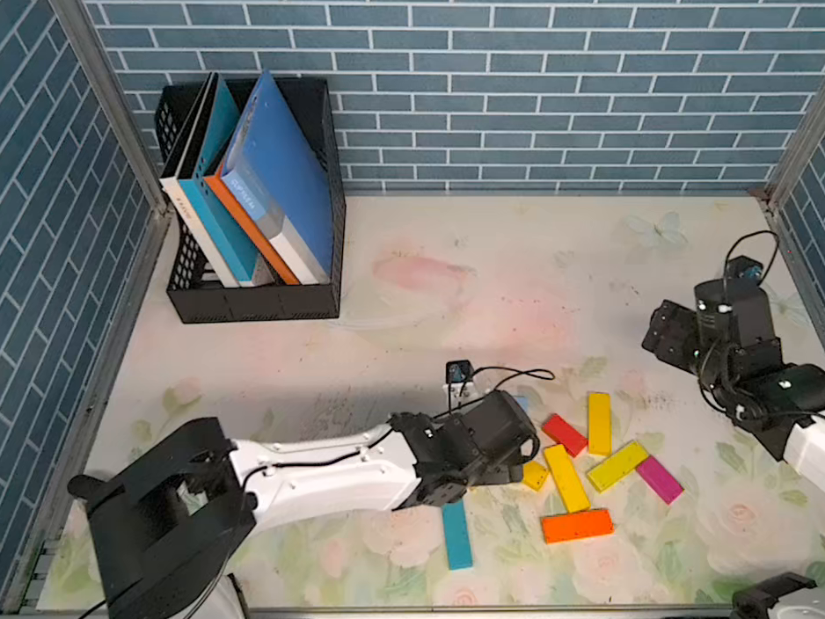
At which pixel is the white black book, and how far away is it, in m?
(212, 255), 0.933 m
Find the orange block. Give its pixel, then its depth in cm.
(564, 528), 85.1 cm
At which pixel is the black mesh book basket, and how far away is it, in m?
(200, 291), 1.104 m
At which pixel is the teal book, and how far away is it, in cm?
(222, 231), 89.3 cm
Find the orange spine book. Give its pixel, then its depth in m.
(266, 251), 0.944 m
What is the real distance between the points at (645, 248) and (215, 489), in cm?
89.1
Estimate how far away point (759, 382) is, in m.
0.590
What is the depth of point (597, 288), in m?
1.106
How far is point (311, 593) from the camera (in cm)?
80.1
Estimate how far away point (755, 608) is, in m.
0.663
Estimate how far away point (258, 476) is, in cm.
47.3
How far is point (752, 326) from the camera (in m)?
0.616
